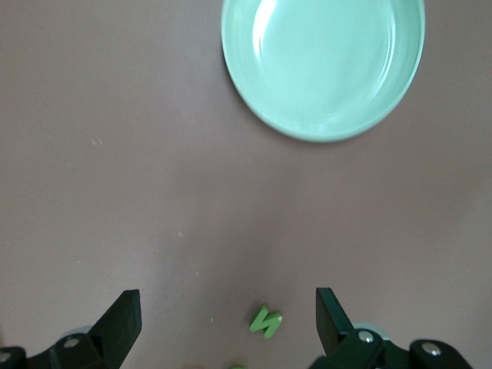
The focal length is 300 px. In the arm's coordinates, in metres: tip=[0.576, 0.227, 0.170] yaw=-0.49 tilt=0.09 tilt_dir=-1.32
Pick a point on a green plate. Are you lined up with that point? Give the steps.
Green plate: at (321, 68)
Going straight down, the gripper lands at: (227, 211)
Gap right in the image ≈ 0.101 m
Gap up in the image ≈ 0.150 m
Image right, in the arm's axes = (cos(yaw), sin(yaw)) = (cos(-0.49), sin(-0.49)) = (0.882, -0.471)
Image up, in the arm's axes = (-sin(yaw), cos(yaw)) = (0.471, 0.882)
Move = gap right × image right + gap up × image up = 0.101 × (0.882, -0.471) + 0.150 × (0.471, 0.882) = (0.160, 0.085) m
Target = tip + move = (0.576, 0.227) + (0.160, 0.085) = (0.736, 0.312) m
Distance to move = √(0.160² + 0.085²) = 0.181 m
Lined up (within 0.02 m)? 0.181 ≥ 0.02, so no
